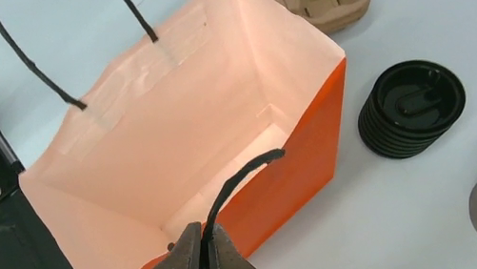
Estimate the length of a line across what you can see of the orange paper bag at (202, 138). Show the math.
Actual size ≈ 20.8 cm
Endpoints: (70, 262), (318, 30)
Apparent size = √((318 - 70)² + (262 - 30)²) = 340 px
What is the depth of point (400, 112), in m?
0.407
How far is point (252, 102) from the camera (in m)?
0.371
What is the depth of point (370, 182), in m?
0.461
